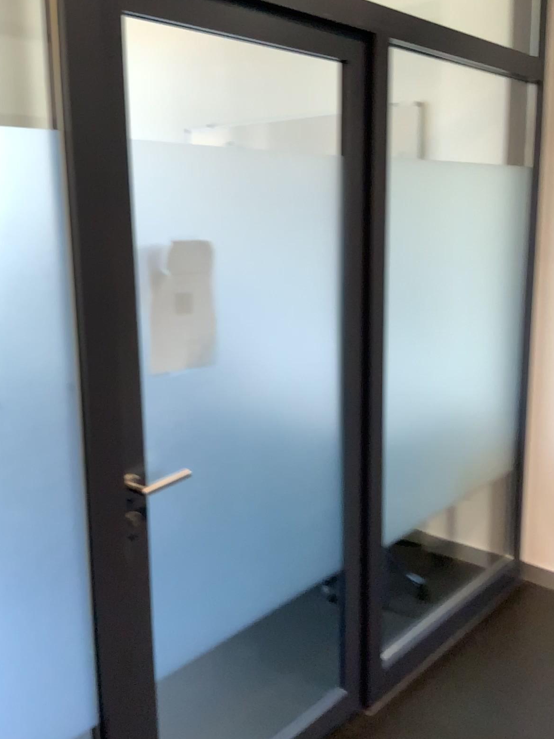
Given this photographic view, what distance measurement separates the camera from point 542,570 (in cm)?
327

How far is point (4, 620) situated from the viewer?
1451 mm

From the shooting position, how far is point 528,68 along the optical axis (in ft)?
8.99

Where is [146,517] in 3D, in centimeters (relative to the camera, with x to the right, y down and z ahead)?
(-29, 33, 171)

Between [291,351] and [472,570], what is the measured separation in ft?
5.46

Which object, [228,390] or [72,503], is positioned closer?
[72,503]

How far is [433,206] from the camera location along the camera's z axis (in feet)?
9.01

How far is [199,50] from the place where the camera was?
4083 mm

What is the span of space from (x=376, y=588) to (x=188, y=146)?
1458 mm

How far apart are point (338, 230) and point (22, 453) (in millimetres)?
1121

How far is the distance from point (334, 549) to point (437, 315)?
2.79 feet

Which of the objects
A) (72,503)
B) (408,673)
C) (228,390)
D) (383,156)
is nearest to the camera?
(72,503)

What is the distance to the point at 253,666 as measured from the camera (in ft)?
8.91

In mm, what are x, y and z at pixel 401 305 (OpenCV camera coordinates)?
(413, -213, 2506)

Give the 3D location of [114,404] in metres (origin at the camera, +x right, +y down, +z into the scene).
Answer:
(-0.33, 0.07, 1.54)

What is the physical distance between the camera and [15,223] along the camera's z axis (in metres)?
1.38

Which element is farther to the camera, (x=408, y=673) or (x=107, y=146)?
(x=408, y=673)

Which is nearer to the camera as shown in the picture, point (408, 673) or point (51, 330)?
point (51, 330)

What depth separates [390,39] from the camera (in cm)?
209

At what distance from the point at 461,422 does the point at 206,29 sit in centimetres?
174

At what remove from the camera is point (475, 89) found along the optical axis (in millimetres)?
3082

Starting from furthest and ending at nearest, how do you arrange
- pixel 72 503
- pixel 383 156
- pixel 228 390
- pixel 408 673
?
pixel 408 673, pixel 383 156, pixel 228 390, pixel 72 503

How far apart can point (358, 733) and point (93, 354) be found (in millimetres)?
1568
